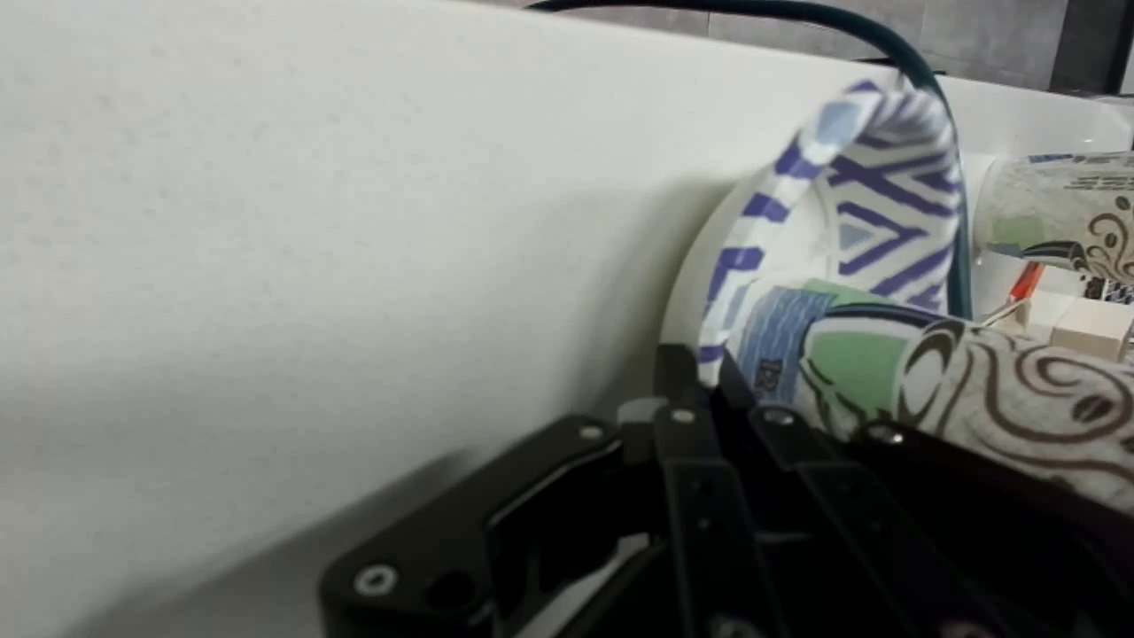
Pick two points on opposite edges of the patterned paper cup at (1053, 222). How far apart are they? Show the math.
Real size ≈ 6.4 cm
Edge pixels: (1053, 155), (1053, 264)
Size in pixels = 264 - 155 = 109 px
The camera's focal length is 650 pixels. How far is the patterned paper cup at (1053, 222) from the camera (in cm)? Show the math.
Distance = focal length × real size / size in pixels = 650 × 6.4 / 109 = 38.2 cm
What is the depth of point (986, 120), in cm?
37.5
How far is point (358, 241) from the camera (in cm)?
11.9
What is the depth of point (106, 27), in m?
0.09
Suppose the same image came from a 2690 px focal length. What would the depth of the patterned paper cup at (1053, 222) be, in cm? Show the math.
Distance = focal length × real size / size in pixels = 2690 × 6.4 / 109 = 157.9 cm
